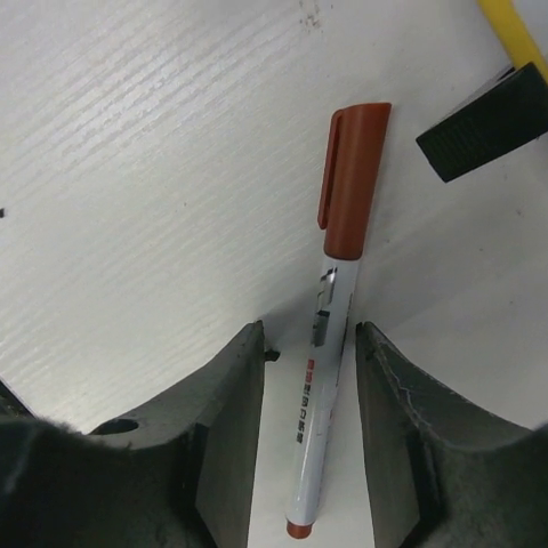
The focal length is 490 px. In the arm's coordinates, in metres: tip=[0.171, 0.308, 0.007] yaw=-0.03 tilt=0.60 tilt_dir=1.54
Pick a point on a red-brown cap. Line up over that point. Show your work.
Red-brown cap: at (357, 183)
Spot straight below the gripper: (309, 331)
Error right in the picture ≈ 0.013 m
Error up in the picture ≈ 0.045 m
Picture right, in the arm's axes = (cos(yaw), sin(yaw)) = (cos(-0.03), sin(-0.03)) = (1.000, -0.030)
Picture up, in the arm's axes = (-sin(yaw), cos(yaw)) = (0.030, 1.000)
Move = error right × picture right + error up × picture up = 0.013 × (1.000, -0.030) + 0.045 × (0.030, 1.000) = (0.014, 0.045) m
Goal = tip + move = (0.171, 0.308) + (0.014, 0.045) = (0.185, 0.353) m
Distance to move = √(0.014² + 0.045²) = 0.047 m
Lined up before the move (within 0.02 m)? 0.047 ≥ 0.02, so no
